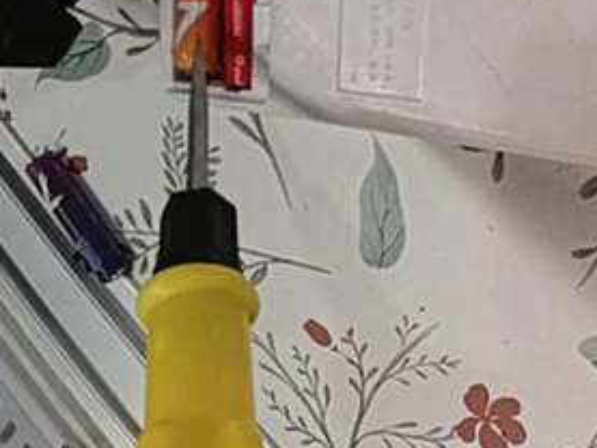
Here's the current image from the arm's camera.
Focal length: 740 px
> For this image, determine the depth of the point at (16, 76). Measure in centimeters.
21.6
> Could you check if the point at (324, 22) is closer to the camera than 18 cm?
Yes.
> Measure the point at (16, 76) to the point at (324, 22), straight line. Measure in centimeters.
11.9
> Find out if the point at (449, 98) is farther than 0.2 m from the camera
No.
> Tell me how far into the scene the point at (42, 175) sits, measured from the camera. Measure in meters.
0.208
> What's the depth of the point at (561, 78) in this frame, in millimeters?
124
